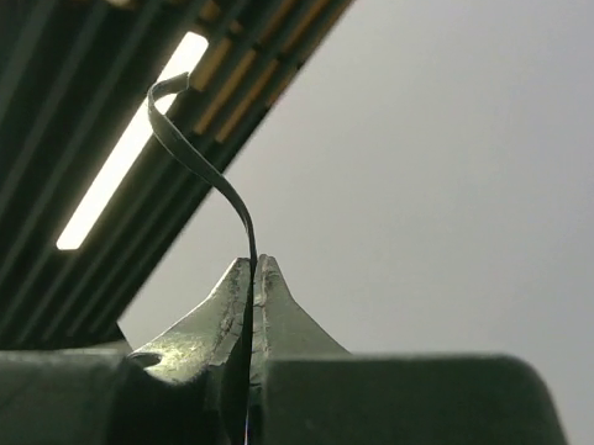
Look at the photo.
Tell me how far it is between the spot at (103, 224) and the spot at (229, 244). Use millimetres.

My estimate is 2751 mm.

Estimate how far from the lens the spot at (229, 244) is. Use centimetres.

Close to 89.8 cm.

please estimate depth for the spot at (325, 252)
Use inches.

Estimated at 29.4 in.

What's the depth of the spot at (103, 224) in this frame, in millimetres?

Estimated at 3356 mm.

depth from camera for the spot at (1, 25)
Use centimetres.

The spot at (1, 25) sits about 209.4 cm away.

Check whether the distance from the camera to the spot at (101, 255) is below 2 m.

No

